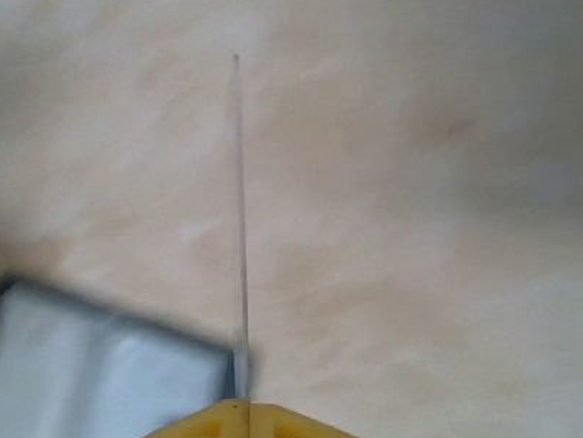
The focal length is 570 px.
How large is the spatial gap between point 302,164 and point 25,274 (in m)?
0.169

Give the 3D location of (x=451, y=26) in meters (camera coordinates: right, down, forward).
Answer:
(0.061, -0.074, 0.224)

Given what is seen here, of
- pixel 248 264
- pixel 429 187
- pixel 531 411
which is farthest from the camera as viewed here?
pixel 248 264

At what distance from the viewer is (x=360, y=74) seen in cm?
23.7

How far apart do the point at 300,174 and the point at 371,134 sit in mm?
34

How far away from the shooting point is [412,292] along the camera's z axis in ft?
0.713

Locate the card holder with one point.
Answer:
[96,385]

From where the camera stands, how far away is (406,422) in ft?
0.696

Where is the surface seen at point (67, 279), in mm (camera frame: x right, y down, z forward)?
(-116, 31, 288)

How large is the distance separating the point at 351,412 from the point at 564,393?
0.243 feet

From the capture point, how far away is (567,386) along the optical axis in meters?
0.194

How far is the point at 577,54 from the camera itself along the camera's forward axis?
205 millimetres

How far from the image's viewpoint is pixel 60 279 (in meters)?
0.289

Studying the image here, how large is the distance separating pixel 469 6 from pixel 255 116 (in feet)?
0.317

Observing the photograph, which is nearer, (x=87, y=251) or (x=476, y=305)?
(x=476, y=305)

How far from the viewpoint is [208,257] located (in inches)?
10.03

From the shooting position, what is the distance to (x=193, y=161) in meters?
0.265
